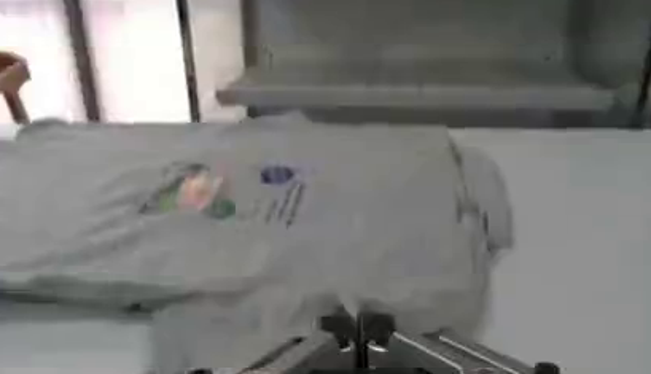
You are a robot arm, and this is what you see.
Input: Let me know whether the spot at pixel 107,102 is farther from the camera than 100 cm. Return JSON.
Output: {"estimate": true}
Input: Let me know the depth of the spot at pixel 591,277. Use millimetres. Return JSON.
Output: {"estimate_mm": 344}
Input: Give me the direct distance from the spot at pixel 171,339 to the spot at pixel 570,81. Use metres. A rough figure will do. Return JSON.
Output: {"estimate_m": 1.22}
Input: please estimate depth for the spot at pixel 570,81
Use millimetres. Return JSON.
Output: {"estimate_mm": 1249}
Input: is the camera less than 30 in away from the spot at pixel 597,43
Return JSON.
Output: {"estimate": false}
